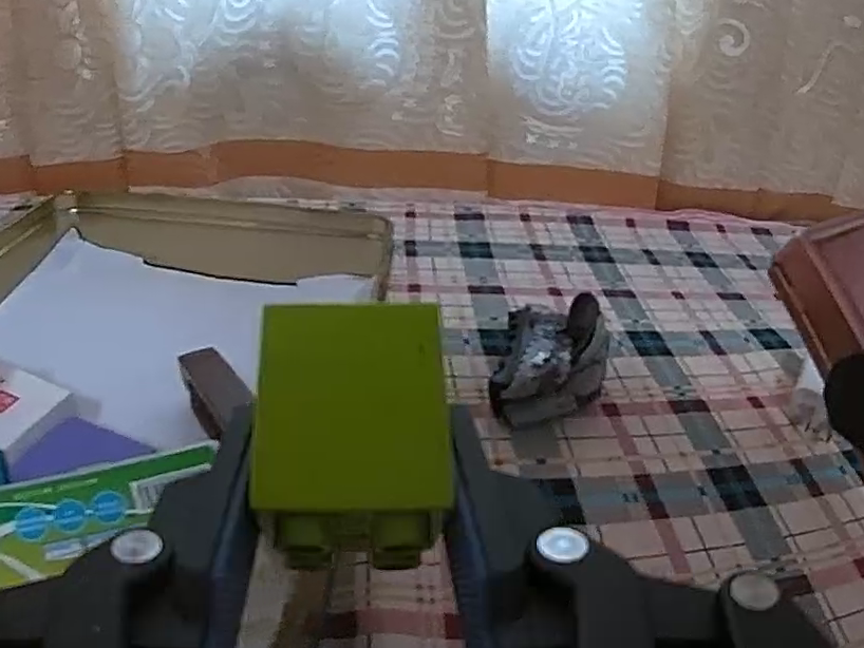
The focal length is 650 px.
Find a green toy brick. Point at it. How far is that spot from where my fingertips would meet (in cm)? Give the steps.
Where the fingertips would meet: at (347, 430), depth ≈ 13.1 cm
Green toy brick: at (353, 412), depth ≈ 10.0 cm
Forward = object depth - fingertip depth = 10.0 - 13.1 = -3.1 cm
Right of the fingertips ≈ 0.1 cm
Down from the fingertips ≈ -1.1 cm
Straight-line distance = √(forward² + right² + down²) = √((-3.1)² + 0.1² + (-1.1)²) = 3.3 cm
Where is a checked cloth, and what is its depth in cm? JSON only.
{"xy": [686, 459], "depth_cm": 23.5}
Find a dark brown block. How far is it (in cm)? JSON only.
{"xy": [210, 380], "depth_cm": 23.6}
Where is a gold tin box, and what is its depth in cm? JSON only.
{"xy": [221, 227], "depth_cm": 34.8}
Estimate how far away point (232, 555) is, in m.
0.082
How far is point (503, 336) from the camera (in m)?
0.322
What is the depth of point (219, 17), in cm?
44.4
